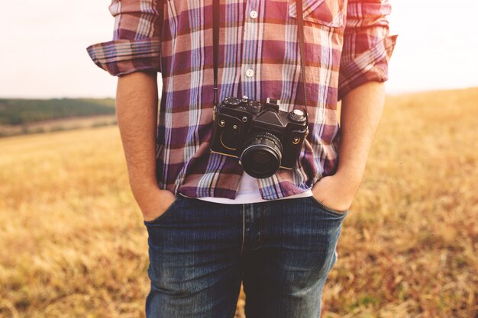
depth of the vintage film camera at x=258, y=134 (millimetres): 800
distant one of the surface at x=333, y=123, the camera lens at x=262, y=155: surface at x=333, y=123
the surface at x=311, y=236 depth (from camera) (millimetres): 846
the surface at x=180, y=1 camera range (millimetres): 839
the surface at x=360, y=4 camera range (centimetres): 92.1
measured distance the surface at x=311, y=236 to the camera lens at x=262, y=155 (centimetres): 16.2
